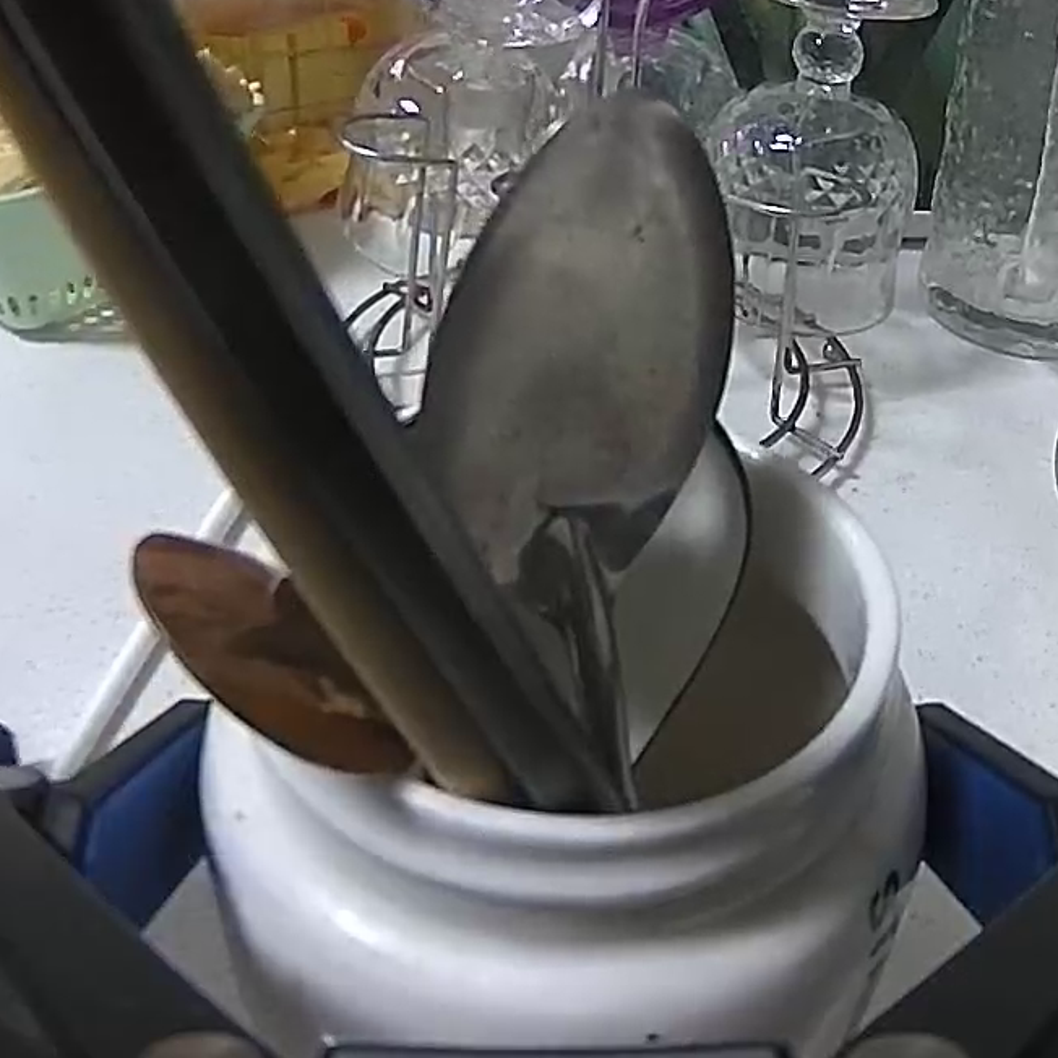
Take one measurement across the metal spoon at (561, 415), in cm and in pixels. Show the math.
Real span ~ 2.5 cm
Opposite edges: (426, 381), (703, 451)
Apparent span = sqrt((703 - 426)**2 + (451 - 381)**2) = 286 px
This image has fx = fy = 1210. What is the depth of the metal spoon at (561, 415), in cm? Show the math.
Distance from the camera = focal length * real span / apparent span = 1210 * 2.5 / 286 = 10.6 cm
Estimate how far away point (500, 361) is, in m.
0.097
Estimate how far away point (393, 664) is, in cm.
7.9
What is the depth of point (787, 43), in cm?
35.7
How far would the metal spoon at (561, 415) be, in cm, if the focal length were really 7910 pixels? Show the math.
Distance from the camera = focal length * real span / apparent span = 7910 * 2.5 / 286 = 69.1 cm
